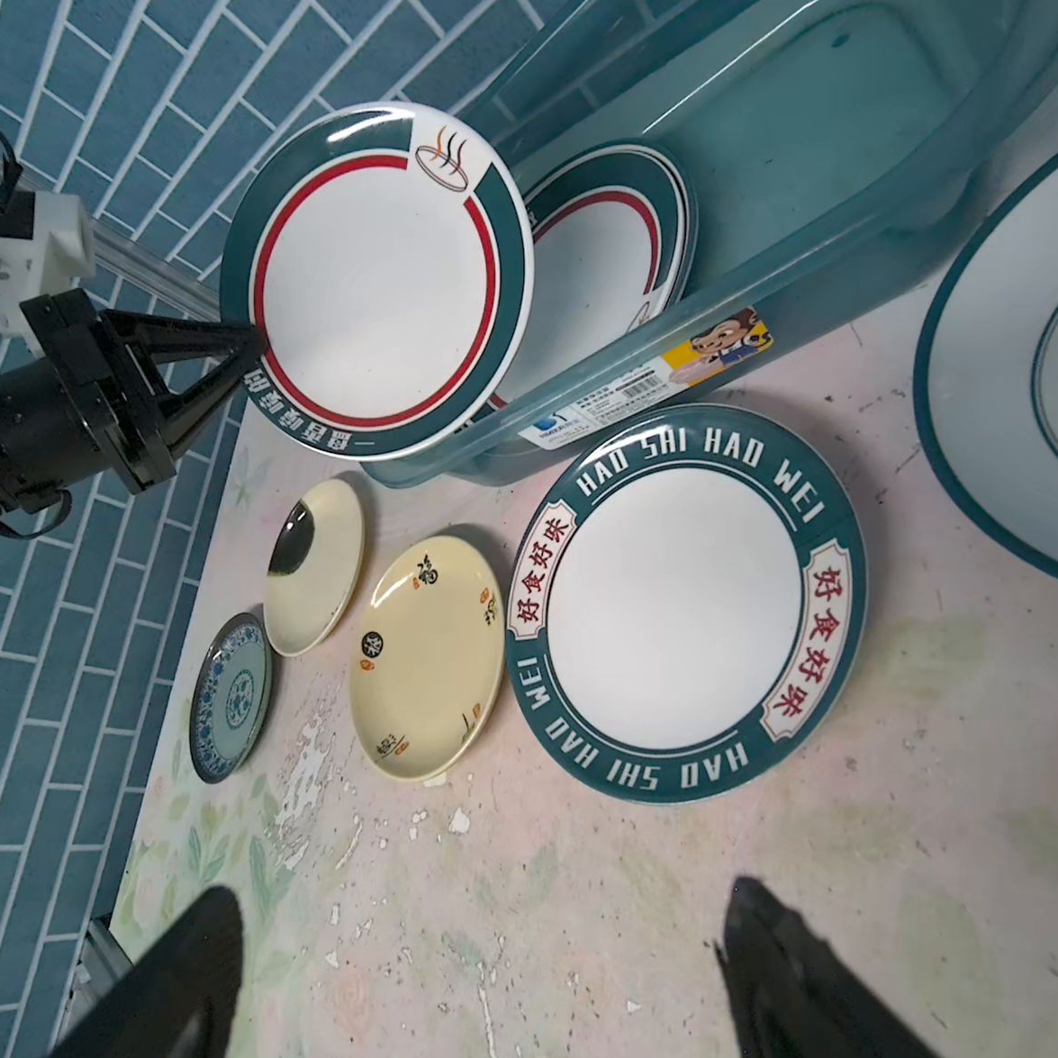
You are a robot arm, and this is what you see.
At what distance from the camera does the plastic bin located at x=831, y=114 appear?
Roughly 32.1 centimeters.
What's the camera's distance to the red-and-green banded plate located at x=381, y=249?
Estimated at 34.5 centimeters.
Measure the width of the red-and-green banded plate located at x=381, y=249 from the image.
My estimate is 16.4 centimeters.
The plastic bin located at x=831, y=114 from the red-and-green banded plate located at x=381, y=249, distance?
It's about 24.8 centimeters.
